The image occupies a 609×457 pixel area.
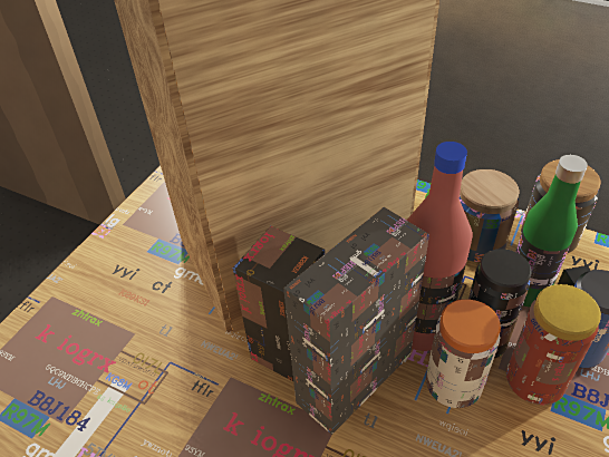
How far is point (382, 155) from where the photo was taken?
72.6cm

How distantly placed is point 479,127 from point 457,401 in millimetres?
736

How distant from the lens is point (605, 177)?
1228 mm

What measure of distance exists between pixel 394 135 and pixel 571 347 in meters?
0.302

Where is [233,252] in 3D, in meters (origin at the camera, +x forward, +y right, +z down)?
(0.718, -0.083, 0.028)

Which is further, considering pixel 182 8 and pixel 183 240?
pixel 183 240

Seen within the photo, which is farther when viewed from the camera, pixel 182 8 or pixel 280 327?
pixel 280 327

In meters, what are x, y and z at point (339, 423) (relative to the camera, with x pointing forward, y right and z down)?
(0.713, 0.041, 0.229)

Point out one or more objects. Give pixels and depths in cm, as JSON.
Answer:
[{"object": "bottle", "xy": [442, 241], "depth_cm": 64.7}, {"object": "jar", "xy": [462, 352], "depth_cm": 64.8}]

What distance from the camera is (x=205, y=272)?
800mm

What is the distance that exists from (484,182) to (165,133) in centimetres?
43.6

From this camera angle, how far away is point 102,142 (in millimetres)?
1688

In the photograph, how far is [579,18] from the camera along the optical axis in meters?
1.049

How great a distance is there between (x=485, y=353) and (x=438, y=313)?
95 millimetres

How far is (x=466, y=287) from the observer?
85.8 centimetres

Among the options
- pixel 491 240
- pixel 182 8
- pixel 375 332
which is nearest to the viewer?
pixel 182 8

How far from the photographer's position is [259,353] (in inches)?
30.16

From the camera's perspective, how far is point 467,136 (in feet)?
4.322
